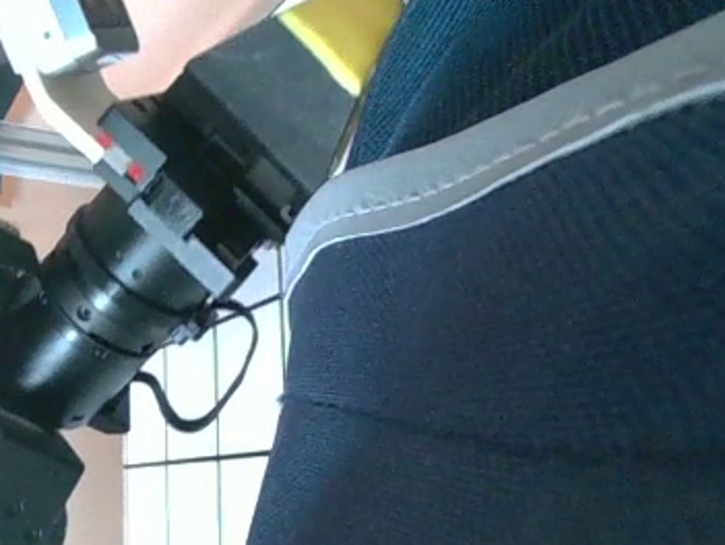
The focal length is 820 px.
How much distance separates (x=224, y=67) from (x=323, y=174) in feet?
0.151

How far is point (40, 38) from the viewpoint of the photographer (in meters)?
0.262

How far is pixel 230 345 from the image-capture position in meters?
0.581

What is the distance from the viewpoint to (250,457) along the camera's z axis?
54.2 cm

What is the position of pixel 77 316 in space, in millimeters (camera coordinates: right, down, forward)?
(-102, 16, 282)

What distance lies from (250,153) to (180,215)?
0.034 m

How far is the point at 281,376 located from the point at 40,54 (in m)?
0.296

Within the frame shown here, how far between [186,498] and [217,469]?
61 mm

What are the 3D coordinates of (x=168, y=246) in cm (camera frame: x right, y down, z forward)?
(-6.0, -0.8, 25.0)

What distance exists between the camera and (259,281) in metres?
0.554

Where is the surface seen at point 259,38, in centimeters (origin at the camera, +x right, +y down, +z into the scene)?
(-3.2, -7.2, 25.7)

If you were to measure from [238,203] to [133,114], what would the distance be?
1.73 inches

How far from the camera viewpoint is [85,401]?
298 millimetres

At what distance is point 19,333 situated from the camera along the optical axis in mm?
286

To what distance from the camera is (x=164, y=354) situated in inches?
26.95

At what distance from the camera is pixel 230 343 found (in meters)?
0.581

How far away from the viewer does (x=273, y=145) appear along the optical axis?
0.264 meters
